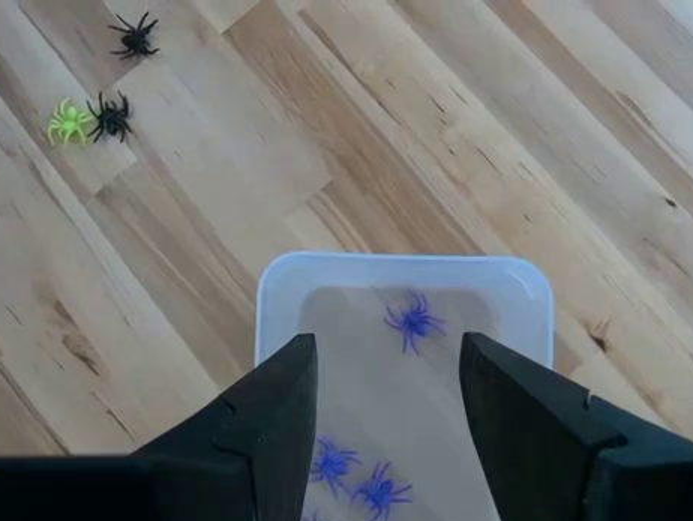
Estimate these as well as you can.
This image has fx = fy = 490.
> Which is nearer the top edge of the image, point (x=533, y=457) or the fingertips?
the fingertips
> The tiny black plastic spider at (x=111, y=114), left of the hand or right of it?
left
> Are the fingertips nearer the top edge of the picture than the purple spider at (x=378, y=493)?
yes
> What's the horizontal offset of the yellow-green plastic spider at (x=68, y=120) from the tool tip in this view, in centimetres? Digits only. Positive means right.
-18.7
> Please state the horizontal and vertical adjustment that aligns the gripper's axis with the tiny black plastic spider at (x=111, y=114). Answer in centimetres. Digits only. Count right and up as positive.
(-15.9, 4.0)
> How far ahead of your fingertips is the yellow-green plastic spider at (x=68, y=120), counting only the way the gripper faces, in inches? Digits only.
8.5
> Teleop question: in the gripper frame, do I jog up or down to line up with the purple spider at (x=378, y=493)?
down
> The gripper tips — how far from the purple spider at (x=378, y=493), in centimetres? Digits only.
18.3
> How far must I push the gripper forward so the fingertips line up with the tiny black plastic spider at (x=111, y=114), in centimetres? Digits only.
21.8
